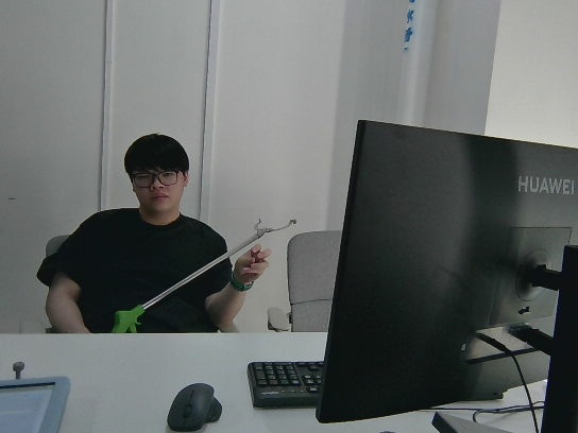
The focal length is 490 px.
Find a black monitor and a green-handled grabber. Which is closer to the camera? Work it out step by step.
Black monitor: at (453, 215), depth: about 51.9 cm
Green-handled grabber: at (128, 322), depth: about 127.2 cm
Compare the depths: 51.9 < 127.2
Answer: black monitor
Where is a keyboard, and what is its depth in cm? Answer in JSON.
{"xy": [278, 384], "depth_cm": 83.1}
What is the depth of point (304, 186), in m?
2.35
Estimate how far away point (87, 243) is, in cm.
146.1
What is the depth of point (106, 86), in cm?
207.0
